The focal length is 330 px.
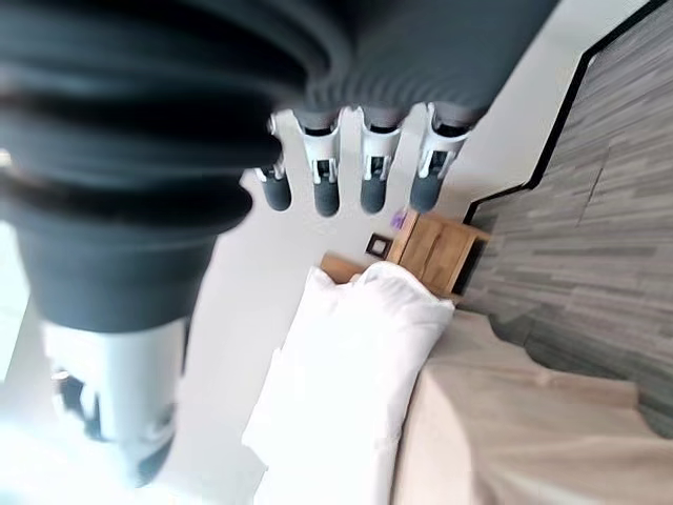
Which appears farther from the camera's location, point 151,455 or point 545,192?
point 545,192

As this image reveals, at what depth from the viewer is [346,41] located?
6.1 cm

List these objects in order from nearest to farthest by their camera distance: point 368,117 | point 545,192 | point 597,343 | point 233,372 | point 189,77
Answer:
point 189,77 < point 368,117 < point 597,343 < point 545,192 < point 233,372

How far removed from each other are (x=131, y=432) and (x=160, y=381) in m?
0.013

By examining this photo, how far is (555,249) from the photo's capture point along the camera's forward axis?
1.139 metres

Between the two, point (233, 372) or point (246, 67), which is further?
point (233, 372)

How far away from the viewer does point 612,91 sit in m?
1.192

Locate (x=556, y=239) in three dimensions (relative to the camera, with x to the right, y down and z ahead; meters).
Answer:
(0.819, -0.101, 1.155)

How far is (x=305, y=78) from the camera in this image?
0.207 feet

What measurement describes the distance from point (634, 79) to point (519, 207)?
0.550 m

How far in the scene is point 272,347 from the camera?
1.857 metres

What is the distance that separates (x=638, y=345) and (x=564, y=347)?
0.618 feet

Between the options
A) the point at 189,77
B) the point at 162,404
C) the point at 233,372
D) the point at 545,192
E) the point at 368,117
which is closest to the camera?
the point at 189,77

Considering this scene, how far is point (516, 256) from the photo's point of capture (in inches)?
52.65

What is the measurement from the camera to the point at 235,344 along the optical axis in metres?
1.862

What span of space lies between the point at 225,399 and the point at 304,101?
200.7 cm

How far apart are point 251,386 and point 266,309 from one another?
0.433m

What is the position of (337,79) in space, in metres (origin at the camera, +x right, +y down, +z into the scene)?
(0.004, -0.040, 0.071)

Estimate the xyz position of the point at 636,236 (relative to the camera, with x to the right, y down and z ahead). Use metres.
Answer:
(0.837, -0.086, 0.875)

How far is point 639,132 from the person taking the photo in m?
1.000

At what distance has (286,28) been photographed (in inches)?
2.06

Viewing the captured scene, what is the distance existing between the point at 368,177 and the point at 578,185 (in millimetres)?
1347

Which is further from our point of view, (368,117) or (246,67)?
(368,117)
